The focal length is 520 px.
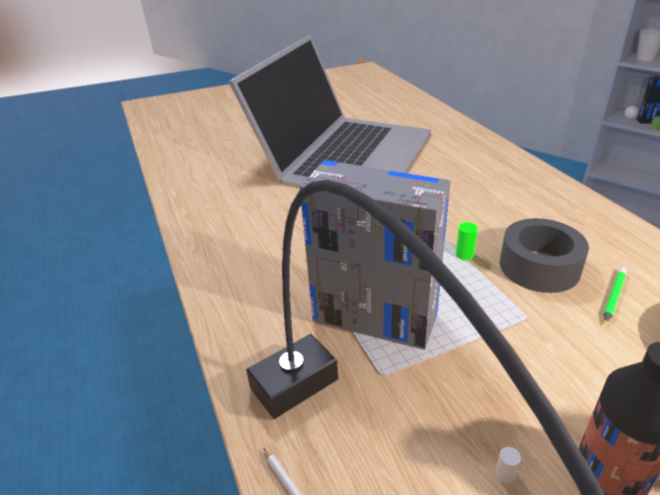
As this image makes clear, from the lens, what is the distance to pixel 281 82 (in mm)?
1000

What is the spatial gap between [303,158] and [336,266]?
0.479 metres

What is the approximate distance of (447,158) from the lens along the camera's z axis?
1027 millimetres

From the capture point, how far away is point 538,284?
68.5 centimetres

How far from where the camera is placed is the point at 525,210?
33.80 inches

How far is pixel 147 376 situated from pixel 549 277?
1527mm

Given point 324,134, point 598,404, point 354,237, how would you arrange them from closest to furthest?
point 598,404
point 354,237
point 324,134

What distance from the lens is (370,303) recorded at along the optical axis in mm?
608

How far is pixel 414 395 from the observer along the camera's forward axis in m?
0.568

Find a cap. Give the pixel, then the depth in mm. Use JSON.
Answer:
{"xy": [508, 465], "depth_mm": 463}

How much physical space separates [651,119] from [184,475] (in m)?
2.223

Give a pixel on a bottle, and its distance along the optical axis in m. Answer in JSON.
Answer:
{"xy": [638, 421], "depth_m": 0.391}

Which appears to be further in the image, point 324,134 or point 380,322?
point 324,134

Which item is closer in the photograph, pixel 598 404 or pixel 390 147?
pixel 598 404

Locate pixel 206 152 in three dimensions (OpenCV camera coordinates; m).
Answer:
(-0.255, -0.198, 1.095)

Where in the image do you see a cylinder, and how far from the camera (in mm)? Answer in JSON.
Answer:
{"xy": [467, 241], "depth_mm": 733}

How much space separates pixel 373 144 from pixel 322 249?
1.745 feet

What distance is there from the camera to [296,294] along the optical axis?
0.718m

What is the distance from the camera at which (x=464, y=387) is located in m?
0.572

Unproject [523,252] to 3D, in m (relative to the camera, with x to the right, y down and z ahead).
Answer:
(0.265, 0.007, 0.687)
